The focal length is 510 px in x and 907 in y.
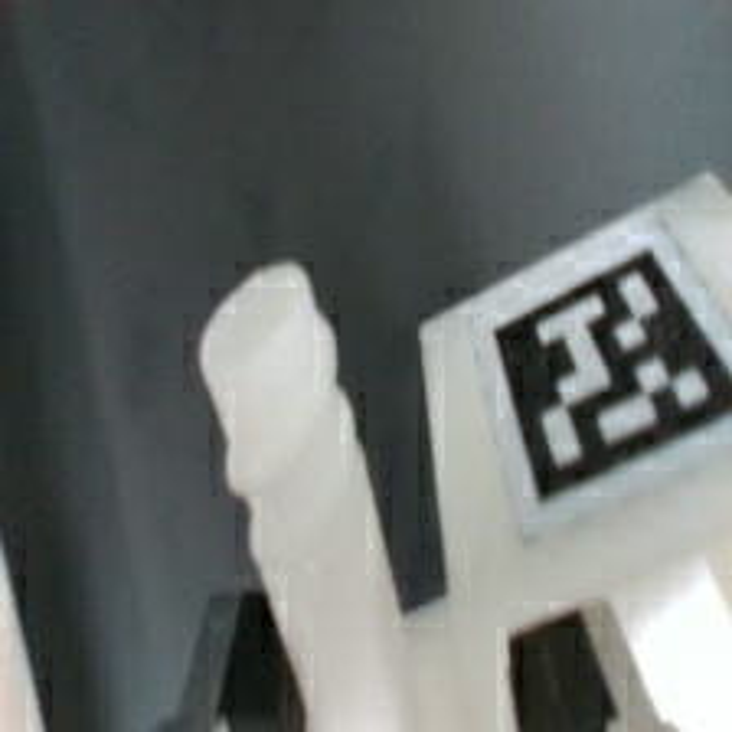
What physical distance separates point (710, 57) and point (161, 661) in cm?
18.5

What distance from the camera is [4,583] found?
0.484 feet

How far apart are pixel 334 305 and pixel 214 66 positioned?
0.159 ft

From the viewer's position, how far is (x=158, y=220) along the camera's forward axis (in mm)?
142

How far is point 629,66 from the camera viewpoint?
14.5 cm

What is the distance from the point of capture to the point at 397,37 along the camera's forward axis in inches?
5.57

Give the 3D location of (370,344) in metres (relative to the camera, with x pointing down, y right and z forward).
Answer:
(-0.002, 0.000, 0.148)

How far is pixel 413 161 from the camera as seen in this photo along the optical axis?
0.474 ft

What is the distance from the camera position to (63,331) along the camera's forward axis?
14.4 centimetres

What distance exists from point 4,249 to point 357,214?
0.318ft

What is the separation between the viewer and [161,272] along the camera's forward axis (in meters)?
0.143

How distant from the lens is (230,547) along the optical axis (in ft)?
0.493

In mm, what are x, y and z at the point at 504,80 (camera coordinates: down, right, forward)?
(-44, 37, 144)

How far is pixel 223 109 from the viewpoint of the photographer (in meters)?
0.141

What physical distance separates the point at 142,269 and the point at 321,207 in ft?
0.166

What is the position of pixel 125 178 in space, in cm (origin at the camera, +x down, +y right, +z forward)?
(-2.8, -6.7, 14.1)

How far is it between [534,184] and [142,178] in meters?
0.109

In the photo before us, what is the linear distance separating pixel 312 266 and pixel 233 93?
0.034 m
